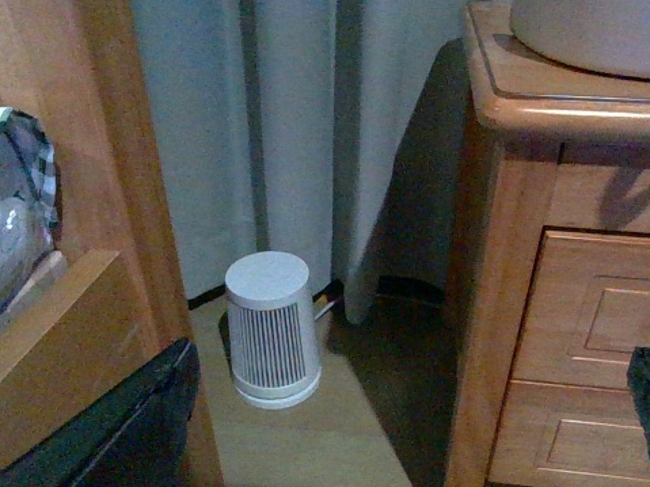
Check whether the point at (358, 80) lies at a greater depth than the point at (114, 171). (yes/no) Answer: Yes
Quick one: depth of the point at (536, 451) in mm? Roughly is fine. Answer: Around 493 mm
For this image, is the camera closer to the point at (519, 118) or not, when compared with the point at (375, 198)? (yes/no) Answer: Yes
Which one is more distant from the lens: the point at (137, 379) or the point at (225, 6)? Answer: The point at (225, 6)
